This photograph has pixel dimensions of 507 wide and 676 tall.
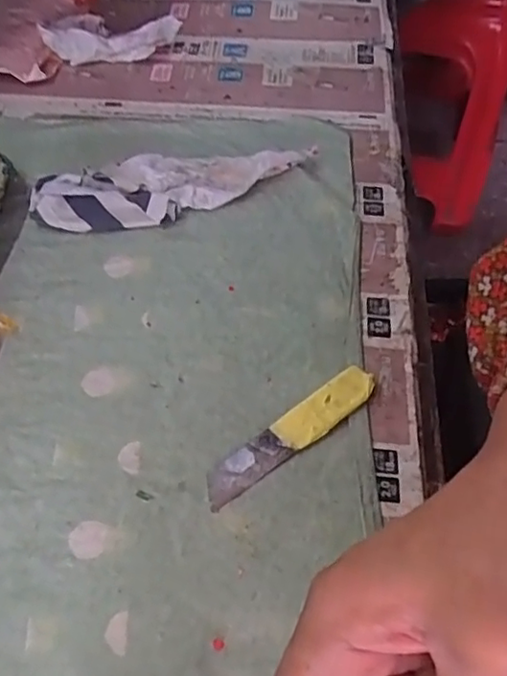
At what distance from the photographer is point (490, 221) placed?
4.882ft

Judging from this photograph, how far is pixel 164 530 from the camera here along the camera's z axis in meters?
0.276

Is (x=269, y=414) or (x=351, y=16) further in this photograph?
(x=351, y=16)

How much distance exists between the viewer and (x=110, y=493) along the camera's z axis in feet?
0.938

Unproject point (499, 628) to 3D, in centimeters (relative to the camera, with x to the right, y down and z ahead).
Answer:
(6.8, 8.1, 17.0)

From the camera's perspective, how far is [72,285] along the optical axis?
14.21 inches

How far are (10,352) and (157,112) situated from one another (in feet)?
0.733

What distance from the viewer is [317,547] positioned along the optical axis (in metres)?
0.274

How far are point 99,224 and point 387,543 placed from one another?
0.874ft

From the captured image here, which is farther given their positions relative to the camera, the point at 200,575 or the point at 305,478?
the point at 305,478

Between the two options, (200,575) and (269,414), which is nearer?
(200,575)

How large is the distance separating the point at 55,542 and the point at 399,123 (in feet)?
1.228

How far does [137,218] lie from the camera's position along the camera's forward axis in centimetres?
38.6

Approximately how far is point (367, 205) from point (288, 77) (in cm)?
15.2

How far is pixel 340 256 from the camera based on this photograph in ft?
1.244

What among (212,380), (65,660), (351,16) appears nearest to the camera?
(65,660)

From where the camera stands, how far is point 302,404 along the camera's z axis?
31.3 cm

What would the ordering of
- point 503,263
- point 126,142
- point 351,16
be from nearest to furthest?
1. point 503,263
2. point 126,142
3. point 351,16

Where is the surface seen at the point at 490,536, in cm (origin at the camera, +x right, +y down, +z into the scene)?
(7.1, 6.0, 18.5)

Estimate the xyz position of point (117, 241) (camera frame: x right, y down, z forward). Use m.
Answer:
(-0.084, -0.060, 0.381)

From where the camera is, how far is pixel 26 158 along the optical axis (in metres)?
0.424

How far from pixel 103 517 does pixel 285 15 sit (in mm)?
456

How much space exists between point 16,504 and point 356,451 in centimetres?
16.3
